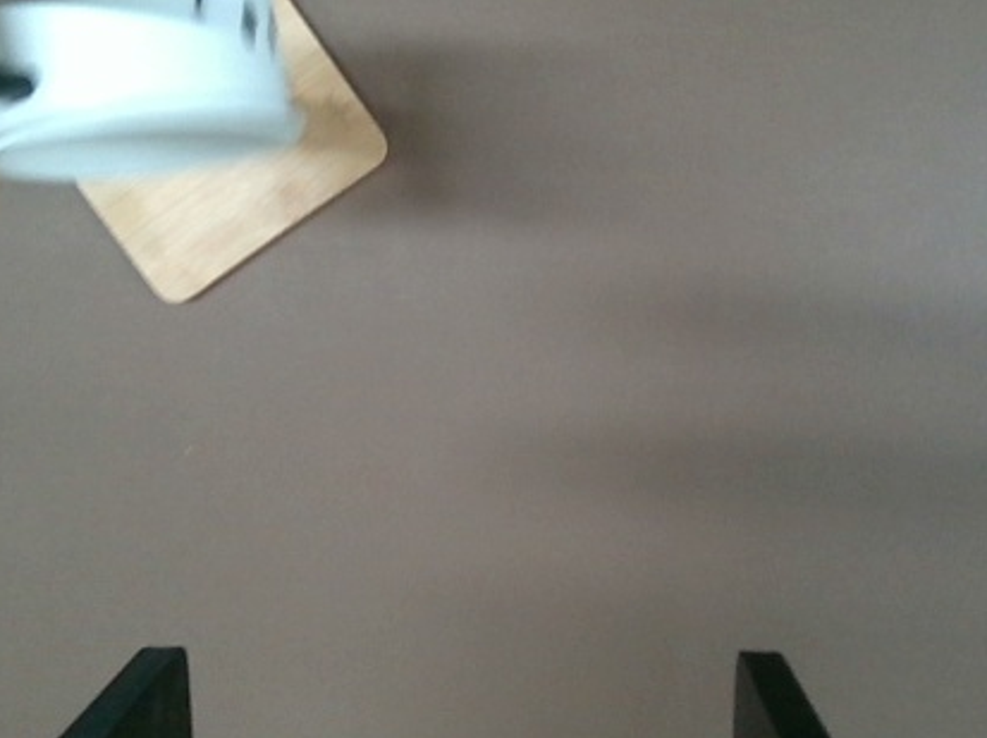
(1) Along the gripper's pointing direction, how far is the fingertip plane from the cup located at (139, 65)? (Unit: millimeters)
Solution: about 93 mm
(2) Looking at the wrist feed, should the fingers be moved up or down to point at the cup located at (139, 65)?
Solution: up
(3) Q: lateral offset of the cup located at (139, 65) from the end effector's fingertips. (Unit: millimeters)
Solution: left by 92 mm
